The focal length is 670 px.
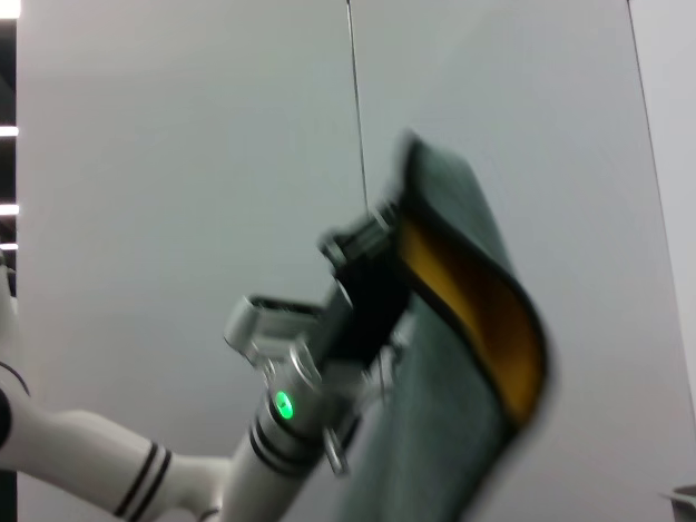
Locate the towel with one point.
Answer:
[460,361]

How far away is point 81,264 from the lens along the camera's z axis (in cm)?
77.0

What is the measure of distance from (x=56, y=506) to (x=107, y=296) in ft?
0.744

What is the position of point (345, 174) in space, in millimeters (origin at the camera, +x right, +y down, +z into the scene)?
(-3, -105, 811)

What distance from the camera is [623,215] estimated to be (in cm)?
82.5

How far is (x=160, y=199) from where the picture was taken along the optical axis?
0.791 metres

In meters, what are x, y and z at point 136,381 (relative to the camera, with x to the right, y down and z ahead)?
(-0.232, 0.132, 0.748)

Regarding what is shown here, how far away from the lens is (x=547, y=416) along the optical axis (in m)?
0.771

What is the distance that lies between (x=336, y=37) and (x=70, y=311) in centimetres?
45.4

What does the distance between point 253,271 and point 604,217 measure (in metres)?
0.428

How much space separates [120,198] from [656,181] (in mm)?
647

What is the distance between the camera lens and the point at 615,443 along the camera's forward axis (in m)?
0.770

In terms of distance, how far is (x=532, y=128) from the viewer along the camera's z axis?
839 mm

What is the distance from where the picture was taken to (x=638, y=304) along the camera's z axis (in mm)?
804

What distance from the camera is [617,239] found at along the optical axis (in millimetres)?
818
